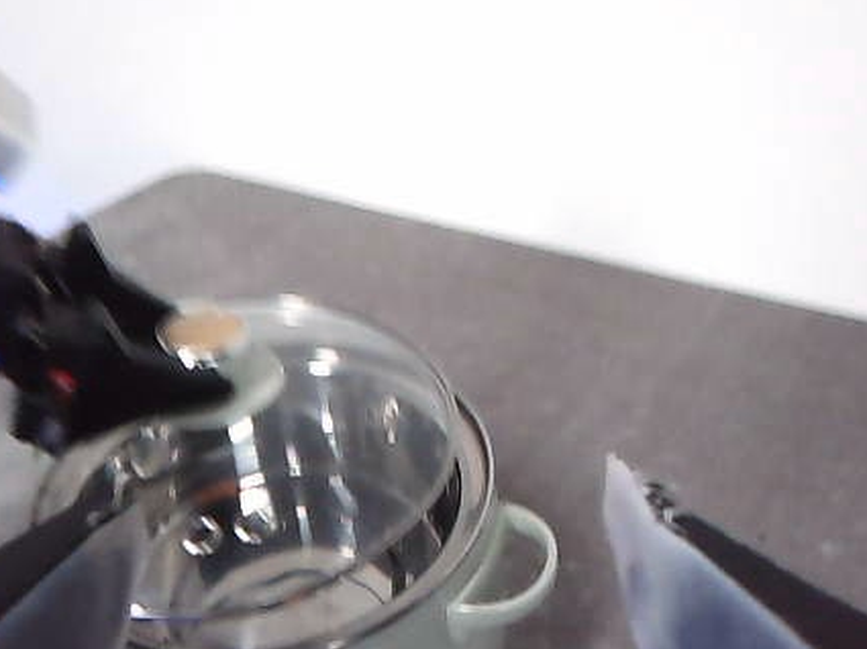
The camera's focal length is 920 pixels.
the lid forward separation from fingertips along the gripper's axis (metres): 0.37
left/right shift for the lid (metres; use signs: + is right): -0.06
